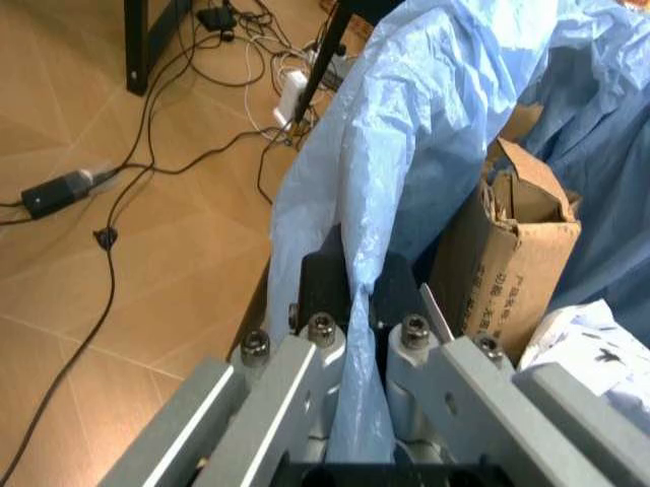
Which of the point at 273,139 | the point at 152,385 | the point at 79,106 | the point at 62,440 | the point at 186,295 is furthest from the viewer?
the point at 273,139

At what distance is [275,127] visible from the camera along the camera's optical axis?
127.5 centimetres

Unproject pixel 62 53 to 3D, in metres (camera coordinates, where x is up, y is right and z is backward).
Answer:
(0.469, -0.826, -1.037)

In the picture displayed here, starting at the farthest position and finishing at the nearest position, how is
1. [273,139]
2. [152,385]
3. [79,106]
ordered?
[273,139], [79,106], [152,385]

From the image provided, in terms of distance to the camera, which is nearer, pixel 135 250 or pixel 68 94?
pixel 135 250

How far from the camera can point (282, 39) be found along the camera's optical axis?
1.58 m

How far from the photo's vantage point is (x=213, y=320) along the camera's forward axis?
84.6cm

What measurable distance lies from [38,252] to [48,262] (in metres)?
0.03

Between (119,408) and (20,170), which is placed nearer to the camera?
(119,408)

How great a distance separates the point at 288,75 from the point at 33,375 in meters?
0.97

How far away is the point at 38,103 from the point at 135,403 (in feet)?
2.38

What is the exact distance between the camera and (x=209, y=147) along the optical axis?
3.596 ft

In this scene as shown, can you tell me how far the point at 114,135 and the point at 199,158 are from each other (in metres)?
0.24

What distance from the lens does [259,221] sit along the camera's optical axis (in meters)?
1.04

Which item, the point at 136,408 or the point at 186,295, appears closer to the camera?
the point at 136,408

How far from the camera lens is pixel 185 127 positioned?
3.587 ft

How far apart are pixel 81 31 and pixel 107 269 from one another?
73.1cm

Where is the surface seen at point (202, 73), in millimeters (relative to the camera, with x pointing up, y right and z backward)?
(502, -454, -1247)

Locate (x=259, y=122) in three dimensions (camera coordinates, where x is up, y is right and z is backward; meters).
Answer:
(0.361, -0.236, -1.249)

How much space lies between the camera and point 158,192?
3.113 feet

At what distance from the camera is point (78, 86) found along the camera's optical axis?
1.00 metres

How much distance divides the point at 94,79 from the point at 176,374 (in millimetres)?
790

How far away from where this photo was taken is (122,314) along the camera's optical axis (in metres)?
0.77
